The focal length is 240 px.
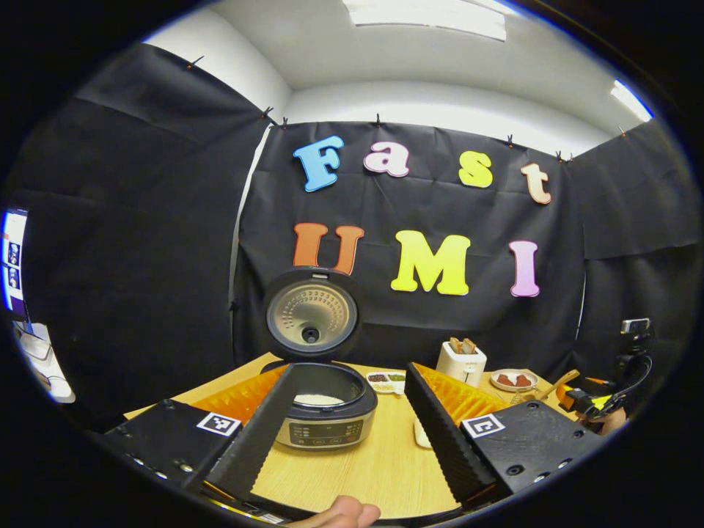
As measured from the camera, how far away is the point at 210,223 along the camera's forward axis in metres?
0.867

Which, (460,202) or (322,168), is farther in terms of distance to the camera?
(322,168)

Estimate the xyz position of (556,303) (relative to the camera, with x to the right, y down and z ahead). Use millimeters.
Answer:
(893, 195, 718)

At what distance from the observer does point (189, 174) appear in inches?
28.53

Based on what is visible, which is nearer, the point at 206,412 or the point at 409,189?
the point at 206,412

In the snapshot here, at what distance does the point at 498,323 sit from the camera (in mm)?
818

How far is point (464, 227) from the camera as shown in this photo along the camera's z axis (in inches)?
35.96

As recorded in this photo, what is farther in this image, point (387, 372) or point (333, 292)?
point (387, 372)

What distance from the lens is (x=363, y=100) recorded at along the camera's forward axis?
1.131 metres

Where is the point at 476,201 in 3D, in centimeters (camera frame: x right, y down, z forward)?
(55.2, -32.3, 90.8)

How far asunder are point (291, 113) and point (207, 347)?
157.1 cm

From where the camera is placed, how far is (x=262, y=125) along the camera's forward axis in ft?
3.288

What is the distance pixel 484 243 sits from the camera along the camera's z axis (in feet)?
2.927

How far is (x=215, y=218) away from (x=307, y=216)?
42.3cm

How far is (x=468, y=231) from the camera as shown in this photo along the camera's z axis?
911 mm

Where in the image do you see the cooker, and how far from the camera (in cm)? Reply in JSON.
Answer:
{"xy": [325, 413], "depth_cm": 28.7}

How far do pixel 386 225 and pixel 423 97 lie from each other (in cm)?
109.3

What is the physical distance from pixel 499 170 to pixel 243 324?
4.967ft
